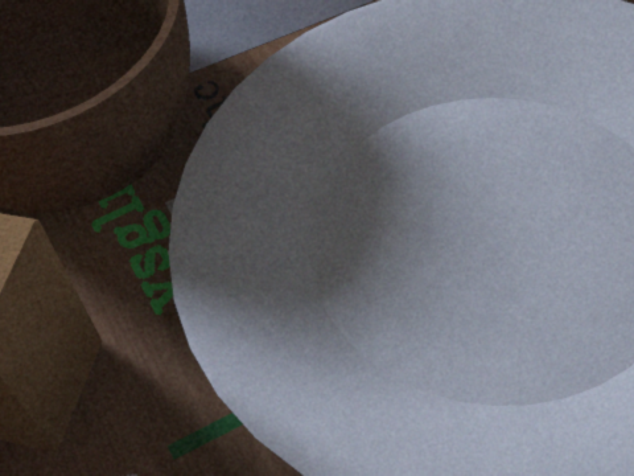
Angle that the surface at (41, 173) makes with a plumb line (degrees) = 6
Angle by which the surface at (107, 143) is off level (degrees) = 85
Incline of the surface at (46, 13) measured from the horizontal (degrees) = 71
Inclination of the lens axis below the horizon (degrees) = 55
